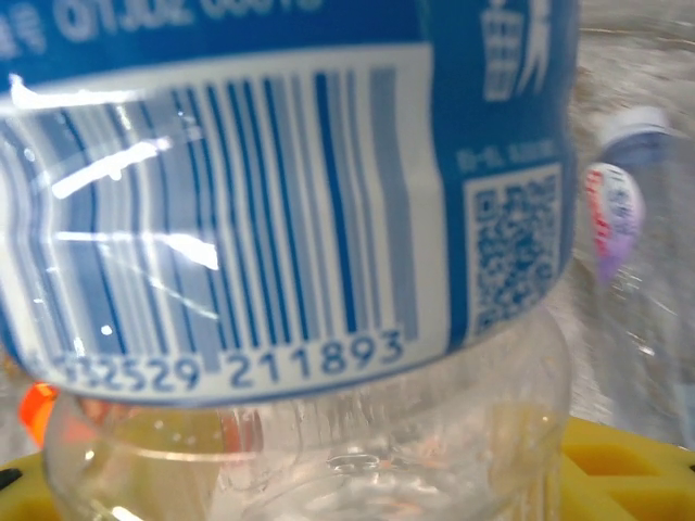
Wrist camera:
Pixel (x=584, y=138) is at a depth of 27.3 cm.
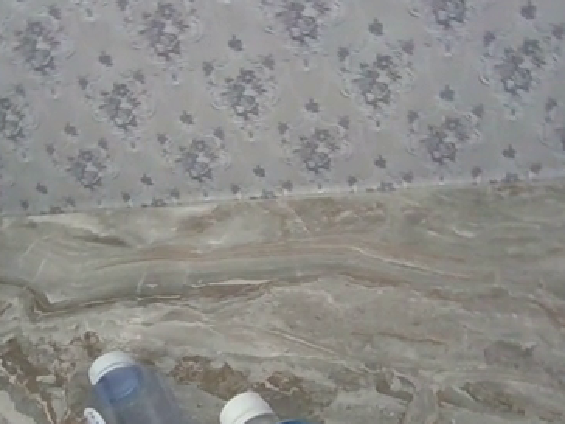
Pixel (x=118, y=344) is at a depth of 46.3 cm.
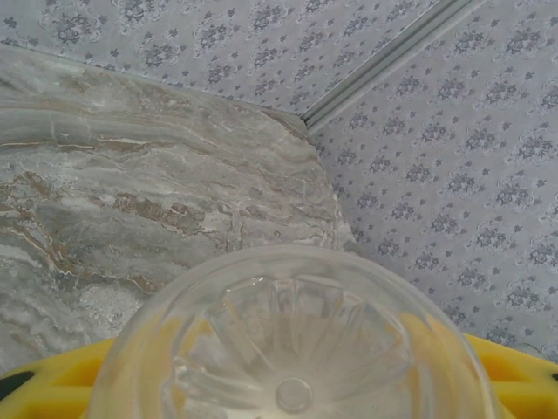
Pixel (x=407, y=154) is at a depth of 72.4 cm.
